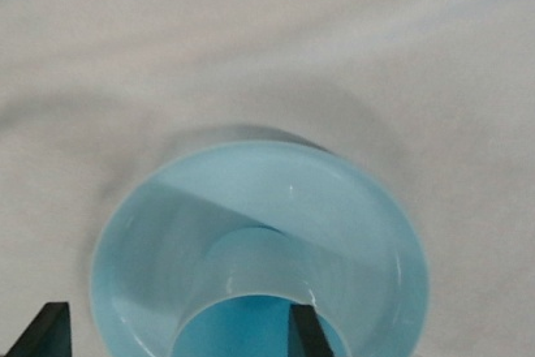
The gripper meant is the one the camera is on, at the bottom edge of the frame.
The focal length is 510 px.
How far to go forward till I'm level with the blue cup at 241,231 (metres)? Approx. 0.112 m.
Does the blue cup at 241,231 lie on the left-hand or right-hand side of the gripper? I'd say right.
